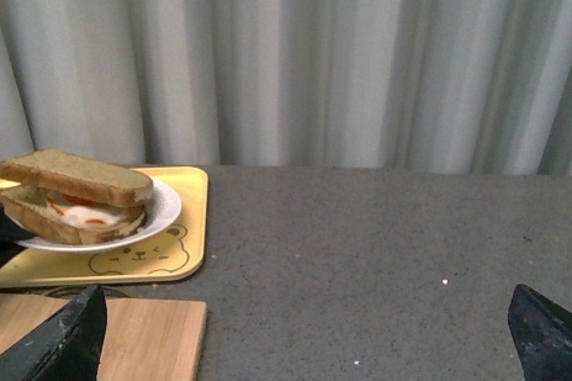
How far must the jaws travel forward to reach the level of the tray at x=170, y=255? A rough figure will do. Reply in plain English.
34 centimetres from the fingertips.

How far do I need to slide sideways to line up with the tray at x=170, y=255? A rough figure will do. Reply in plain English.
From here, 10 centimetres left.

